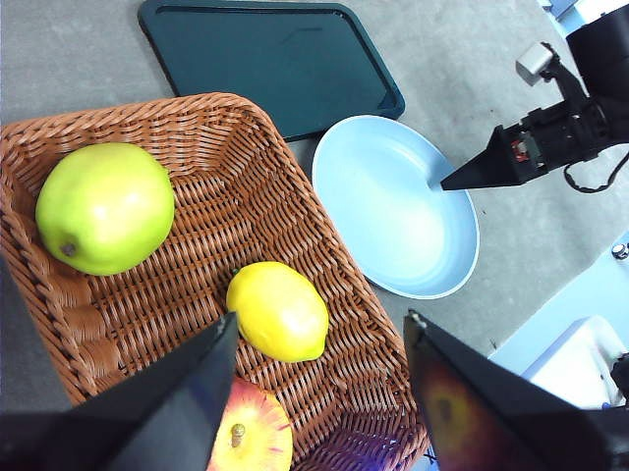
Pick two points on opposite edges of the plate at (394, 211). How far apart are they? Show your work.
Real size: about 20.2 cm
Endpoints: (345, 119), (452, 293)
Apparent size = sqrt((452 - 345)^2 + (293 - 119)^2) = 204 px
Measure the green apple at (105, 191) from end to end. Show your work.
Real size: about 7.8 cm
Endpoints: (105, 143), (105, 275)
Apparent size = 275 - 143 = 132 px
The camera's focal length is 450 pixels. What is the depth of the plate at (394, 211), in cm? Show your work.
Depth = focal length * real size / apparent size = 450 * 20.2 / 204 = 44.6 cm
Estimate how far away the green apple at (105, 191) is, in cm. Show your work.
Depth = focal length * real size / apparent size = 450 * 7.8 / 132 = 26.6 cm
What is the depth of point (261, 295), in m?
0.288
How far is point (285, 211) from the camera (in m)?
0.348
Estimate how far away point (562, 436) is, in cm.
6.2
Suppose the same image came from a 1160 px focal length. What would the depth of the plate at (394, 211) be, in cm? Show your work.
Depth = focal length * real size / apparent size = 1160 * 20.2 / 204 = 114.9 cm
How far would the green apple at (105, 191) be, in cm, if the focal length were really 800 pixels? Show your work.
Depth = focal length * real size / apparent size = 800 * 7.8 / 132 = 47.3 cm
